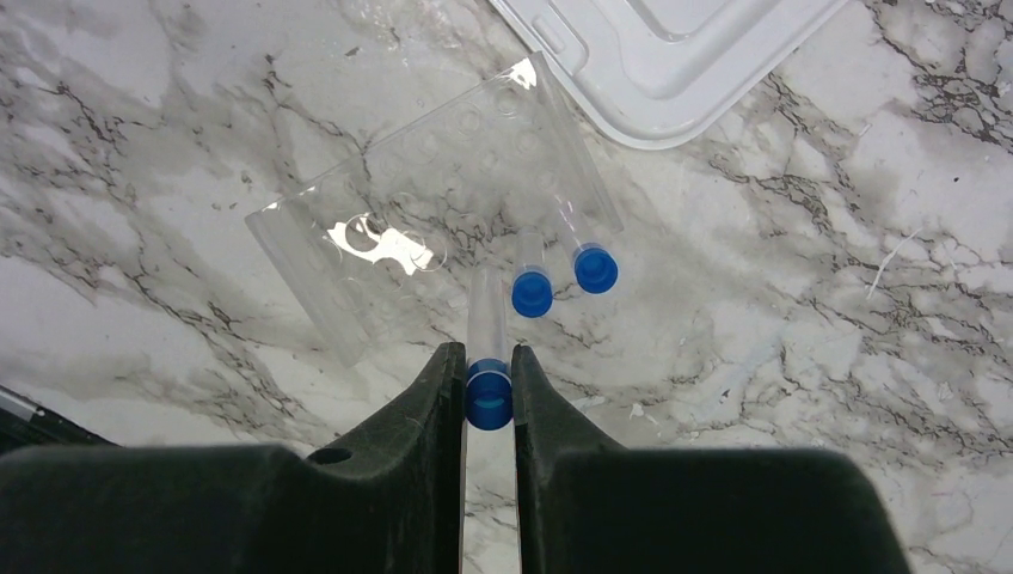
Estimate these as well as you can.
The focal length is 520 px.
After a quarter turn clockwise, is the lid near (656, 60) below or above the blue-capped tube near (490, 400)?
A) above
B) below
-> B)
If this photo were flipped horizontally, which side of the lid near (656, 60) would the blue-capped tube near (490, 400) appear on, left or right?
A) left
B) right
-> B)
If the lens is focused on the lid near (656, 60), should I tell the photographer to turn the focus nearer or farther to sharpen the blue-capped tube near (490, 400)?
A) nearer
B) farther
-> A)
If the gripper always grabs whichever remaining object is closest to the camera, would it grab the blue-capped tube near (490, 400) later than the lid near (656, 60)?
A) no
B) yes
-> A)
